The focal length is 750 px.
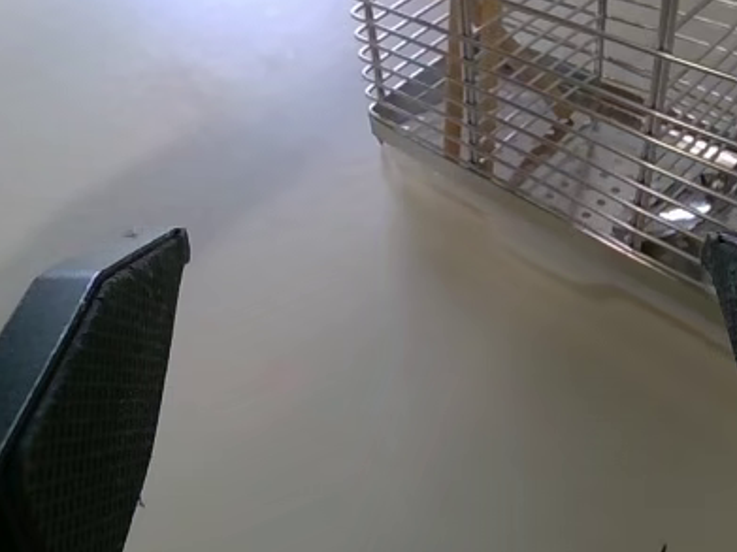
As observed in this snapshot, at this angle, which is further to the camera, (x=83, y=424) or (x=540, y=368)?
(x=540, y=368)

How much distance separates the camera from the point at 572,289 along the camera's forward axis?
11.32 inches

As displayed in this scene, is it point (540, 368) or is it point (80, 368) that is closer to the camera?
point (80, 368)

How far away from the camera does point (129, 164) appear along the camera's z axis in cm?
37.9

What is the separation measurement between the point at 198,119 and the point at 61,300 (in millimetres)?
343

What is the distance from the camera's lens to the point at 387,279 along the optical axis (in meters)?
0.304

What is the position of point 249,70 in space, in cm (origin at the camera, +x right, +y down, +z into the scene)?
(-7.0, -12.1, 42.7)

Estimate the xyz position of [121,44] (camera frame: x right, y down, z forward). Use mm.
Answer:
(-162, -152, 469)

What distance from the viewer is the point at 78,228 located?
350 millimetres

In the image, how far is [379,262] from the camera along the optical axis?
312 mm

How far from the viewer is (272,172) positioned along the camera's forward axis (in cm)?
36.1

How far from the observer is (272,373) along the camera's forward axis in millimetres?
280

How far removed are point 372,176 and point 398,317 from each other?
0.284 feet

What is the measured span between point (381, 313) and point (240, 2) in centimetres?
29.0

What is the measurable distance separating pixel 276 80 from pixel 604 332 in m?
0.238

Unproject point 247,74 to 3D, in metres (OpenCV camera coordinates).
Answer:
(-0.070, -0.118, 0.424)

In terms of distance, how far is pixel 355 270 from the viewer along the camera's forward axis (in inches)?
12.21

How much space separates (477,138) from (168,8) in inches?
11.34

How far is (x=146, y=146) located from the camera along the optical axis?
38.9 cm

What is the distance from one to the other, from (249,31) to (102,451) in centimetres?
42.3
